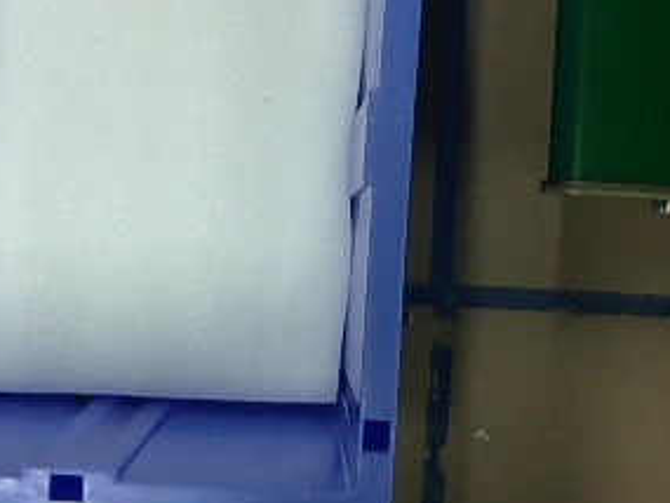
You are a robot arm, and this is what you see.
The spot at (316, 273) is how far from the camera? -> The depth is 44.7 cm.
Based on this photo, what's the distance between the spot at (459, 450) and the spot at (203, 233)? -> 14.9 cm or so.
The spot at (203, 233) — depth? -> Approximately 44.5 cm.
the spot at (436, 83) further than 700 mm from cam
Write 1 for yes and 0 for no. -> 0
